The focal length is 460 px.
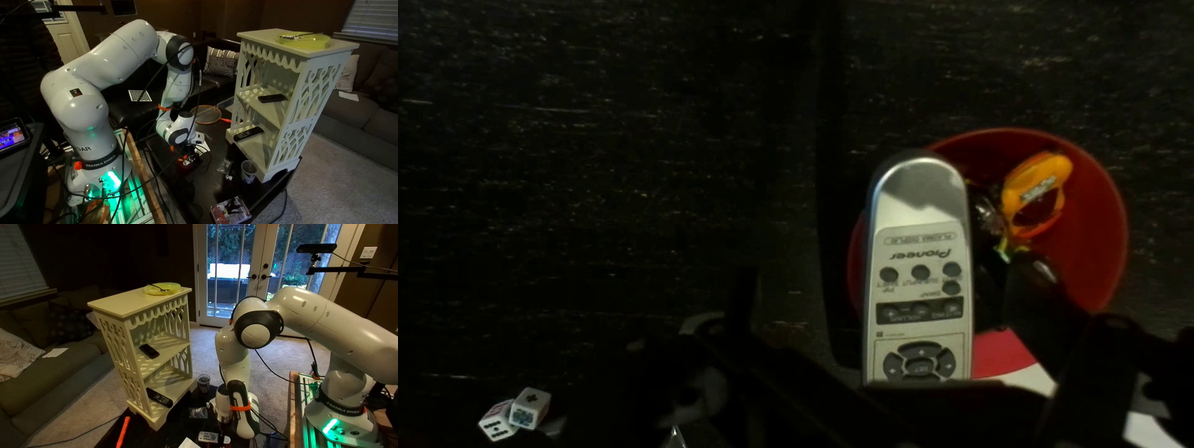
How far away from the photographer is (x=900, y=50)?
212 mm

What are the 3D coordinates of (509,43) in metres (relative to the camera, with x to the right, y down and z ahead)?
(-0.137, -0.087, 0.216)

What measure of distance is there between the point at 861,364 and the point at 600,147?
0.543 feet

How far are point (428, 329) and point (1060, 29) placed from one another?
0.38 metres

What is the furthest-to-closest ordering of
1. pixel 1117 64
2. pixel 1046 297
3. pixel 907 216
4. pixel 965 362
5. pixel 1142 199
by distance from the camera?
pixel 1142 199
pixel 1117 64
pixel 965 362
pixel 907 216
pixel 1046 297

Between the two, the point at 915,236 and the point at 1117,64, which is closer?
the point at 915,236

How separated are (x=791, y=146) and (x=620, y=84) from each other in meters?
0.09

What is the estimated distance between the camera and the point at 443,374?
0.923 feet

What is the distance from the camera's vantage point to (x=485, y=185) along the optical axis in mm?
240

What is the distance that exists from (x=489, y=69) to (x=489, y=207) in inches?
2.83

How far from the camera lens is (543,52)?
21.6cm

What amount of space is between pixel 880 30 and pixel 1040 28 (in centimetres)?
7.2

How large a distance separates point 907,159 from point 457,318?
10.72 inches

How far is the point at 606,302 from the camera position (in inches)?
10.34

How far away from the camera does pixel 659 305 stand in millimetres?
263

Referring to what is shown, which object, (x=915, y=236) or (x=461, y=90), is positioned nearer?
(x=915, y=236)

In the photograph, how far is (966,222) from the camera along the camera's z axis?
0.560 ft

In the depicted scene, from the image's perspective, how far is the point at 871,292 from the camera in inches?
7.11

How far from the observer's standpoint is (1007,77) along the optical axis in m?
0.21

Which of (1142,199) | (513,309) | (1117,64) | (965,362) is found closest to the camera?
(965,362)

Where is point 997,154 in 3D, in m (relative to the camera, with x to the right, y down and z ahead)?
(0.084, -0.031, 0.193)

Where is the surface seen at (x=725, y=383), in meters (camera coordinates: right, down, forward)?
(-0.017, 0.037, 0.109)

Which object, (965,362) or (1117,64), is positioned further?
(1117,64)
